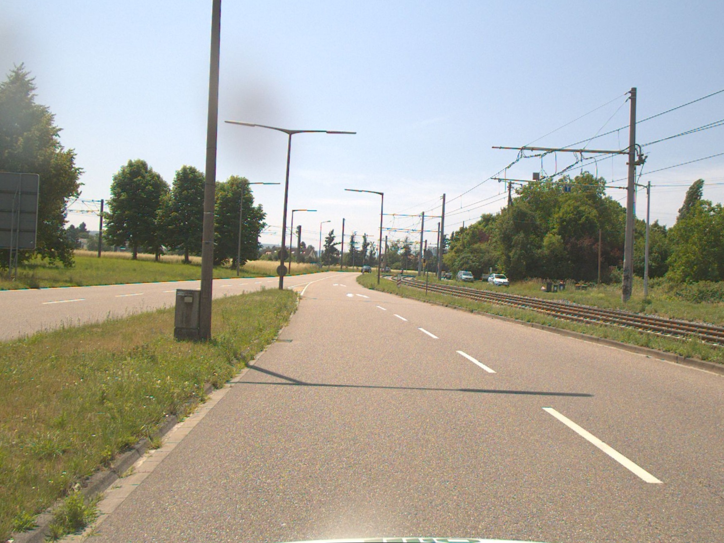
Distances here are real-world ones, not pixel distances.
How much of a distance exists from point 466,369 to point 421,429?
4476 millimetres

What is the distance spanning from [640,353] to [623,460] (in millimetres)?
9250

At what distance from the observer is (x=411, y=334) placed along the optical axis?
17.8m

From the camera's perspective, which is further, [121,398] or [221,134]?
[221,134]

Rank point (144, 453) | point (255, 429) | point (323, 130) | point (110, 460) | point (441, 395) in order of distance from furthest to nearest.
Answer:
point (323, 130), point (441, 395), point (255, 429), point (144, 453), point (110, 460)

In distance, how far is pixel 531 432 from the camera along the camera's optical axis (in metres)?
6.93

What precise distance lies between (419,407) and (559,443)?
1.92 meters

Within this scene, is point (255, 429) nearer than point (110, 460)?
No

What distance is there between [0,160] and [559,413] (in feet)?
124

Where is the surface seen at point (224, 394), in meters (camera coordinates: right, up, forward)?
(-1.64, -1.40, 8.81)

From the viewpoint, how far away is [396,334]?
17719 millimetres

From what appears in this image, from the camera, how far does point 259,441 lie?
651 centimetres

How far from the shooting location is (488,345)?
15.3 m

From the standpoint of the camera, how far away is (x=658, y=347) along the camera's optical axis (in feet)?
47.4

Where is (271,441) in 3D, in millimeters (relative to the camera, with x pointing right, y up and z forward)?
(-805, -1444, 6537)

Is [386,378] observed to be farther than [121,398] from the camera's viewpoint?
Yes

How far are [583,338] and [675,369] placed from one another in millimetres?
5671

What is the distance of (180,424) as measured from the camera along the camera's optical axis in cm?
709

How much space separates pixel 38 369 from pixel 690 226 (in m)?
61.0

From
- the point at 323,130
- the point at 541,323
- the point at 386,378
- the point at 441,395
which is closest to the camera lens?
the point at 441,395

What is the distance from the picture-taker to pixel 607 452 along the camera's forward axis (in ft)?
20.4

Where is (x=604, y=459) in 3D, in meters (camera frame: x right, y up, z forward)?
(1.97, -1.45, 5.86)

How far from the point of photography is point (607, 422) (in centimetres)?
753
